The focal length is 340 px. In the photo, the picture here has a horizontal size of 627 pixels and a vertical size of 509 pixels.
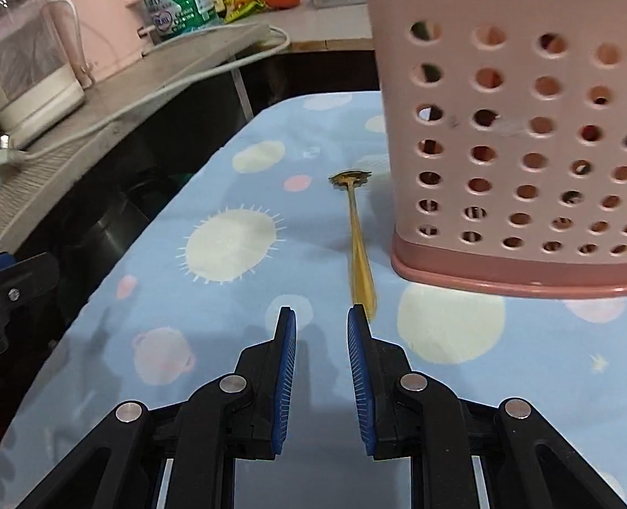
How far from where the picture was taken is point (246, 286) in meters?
0.19

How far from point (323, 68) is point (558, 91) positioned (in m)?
0.41

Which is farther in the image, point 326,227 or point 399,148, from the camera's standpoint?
point 326,227

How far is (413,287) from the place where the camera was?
16.4 cm

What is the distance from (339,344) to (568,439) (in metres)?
0.11

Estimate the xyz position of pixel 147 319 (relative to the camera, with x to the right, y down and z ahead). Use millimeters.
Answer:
(-98, 39, 184)

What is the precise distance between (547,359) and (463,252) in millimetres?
64

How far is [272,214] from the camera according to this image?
22.0 cm

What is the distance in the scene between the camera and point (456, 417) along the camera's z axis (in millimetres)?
66

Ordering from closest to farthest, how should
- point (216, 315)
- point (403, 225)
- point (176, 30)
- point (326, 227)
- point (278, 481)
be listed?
point (278, 481), point (403, 225), point (216, 315), point (326, 227), point (176, 30)

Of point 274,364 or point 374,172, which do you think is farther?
point 374,172

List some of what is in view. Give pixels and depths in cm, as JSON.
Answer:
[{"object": "blue patterned bench cover", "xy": [563, 365], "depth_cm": 11.6}, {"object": "pink perforated utensil holder", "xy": [540, 127], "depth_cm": 8.7}, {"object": "gold spoon", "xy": [358, 243], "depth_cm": 18.8}]

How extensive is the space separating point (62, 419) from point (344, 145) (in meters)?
0.28

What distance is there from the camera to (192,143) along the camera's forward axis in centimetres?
46.5

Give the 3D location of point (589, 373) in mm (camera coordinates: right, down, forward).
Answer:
(122, 55, 109)

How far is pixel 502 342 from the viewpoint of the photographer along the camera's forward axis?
133mm

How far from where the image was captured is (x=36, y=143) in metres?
0.29

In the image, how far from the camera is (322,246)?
0.19 m
